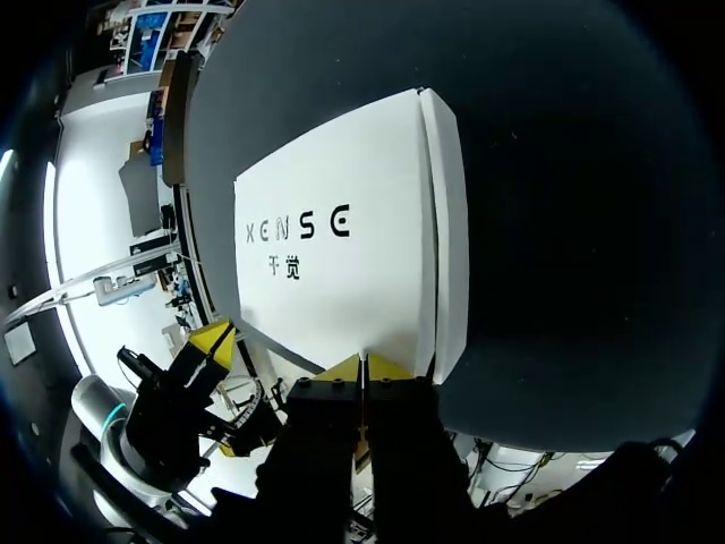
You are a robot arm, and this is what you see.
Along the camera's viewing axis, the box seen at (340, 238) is 10.3 cm out.
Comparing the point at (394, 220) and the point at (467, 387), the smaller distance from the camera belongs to the point at (394, 220).
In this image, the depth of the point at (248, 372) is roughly 315.0 cm.
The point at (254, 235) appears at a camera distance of 15.7 cm.
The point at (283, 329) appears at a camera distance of 15.1 cm.
